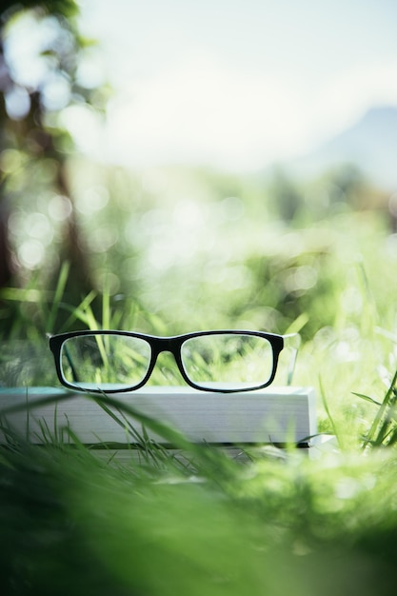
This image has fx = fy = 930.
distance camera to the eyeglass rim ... 0.523 meters
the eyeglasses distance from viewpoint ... 0.570 meters
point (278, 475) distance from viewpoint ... 0.351 meters
